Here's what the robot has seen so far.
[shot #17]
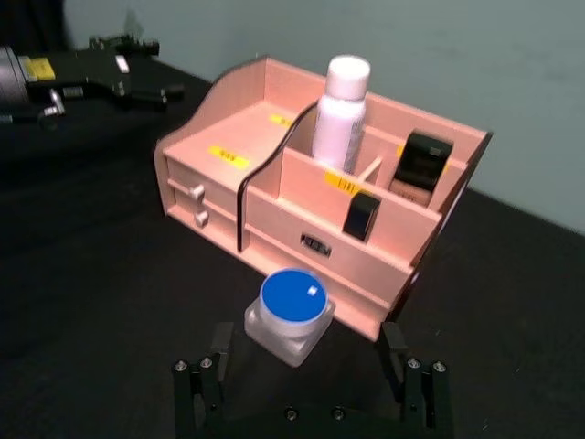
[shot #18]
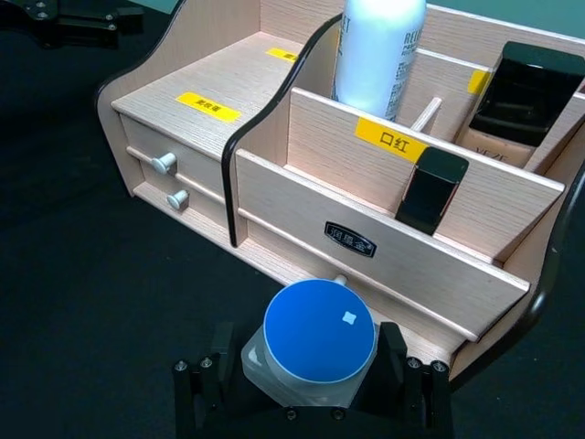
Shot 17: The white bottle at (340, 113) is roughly 4.1 centimetres across.
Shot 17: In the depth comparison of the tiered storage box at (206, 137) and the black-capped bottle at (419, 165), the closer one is the black-capped bottle.
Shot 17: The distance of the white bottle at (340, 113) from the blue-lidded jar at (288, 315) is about 17.2 centimetres.
